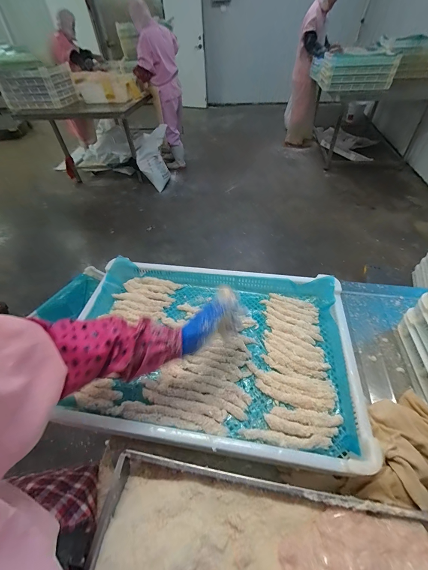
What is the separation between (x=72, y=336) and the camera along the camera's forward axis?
0.337 meters

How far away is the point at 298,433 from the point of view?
0.415 meters

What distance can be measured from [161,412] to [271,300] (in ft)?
1.145

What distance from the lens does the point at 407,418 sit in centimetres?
45.0

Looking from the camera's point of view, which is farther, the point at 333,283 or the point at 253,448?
the point at 333,283

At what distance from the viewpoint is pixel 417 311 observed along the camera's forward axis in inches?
22.44

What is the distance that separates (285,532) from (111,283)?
23.67 inches

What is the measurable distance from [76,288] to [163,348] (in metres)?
1.468

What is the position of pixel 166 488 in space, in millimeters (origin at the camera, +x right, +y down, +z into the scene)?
(-77, 333, 402)

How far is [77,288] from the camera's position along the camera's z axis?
1596mm

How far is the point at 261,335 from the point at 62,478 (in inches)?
17.30

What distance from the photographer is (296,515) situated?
1.215ft

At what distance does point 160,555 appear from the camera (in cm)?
35.1

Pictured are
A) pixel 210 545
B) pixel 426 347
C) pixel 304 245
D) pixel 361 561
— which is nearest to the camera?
pixel 361 561

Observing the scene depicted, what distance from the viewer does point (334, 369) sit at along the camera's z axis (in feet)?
1.636

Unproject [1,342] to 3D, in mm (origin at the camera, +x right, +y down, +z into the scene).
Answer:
(-225, 61, 260)

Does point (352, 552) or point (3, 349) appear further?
point (352, 552)

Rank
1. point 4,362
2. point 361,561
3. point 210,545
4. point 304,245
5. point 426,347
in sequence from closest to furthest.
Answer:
point 4,362 < point 361,561 < point 210,545 < point 426,347 < point 304,245

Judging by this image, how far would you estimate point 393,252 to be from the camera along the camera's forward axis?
2.189 metres

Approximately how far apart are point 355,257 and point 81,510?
2.313 m

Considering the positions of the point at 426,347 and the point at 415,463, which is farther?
the point at 426,347

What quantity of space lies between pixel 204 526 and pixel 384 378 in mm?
461

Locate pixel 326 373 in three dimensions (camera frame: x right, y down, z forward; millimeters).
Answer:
(223, 177, 490)
